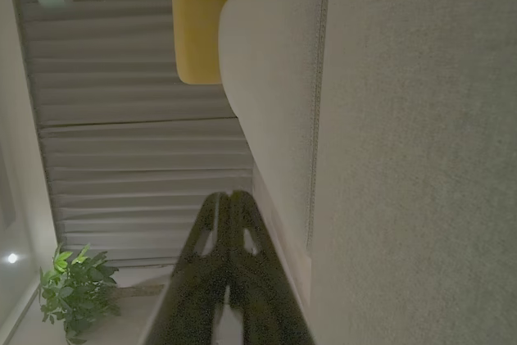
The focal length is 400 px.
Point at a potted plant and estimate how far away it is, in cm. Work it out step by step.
Location: (76, 290)
Edges: (76, 252), (82, 343)
Size in the image = √((82 − 76)² + (343 − 252)²) = 91 px
Actual size ≈ 77.8 cm
Depth = focal length × actual size ÷ size in the image = 400 × 77.8 ÷ 91 = 342.0 cm
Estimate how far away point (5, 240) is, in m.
3.79
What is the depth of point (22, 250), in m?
4.10
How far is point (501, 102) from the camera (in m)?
0.15
